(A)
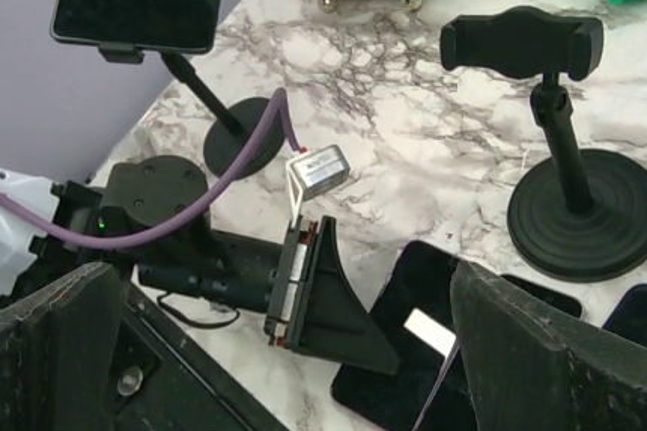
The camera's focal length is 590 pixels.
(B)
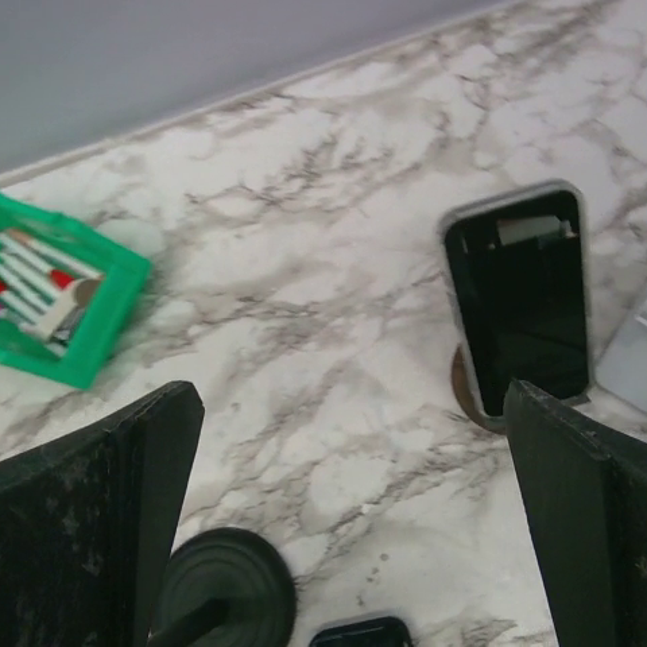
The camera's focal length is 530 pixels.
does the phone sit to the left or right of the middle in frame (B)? right
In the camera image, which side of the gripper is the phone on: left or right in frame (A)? left
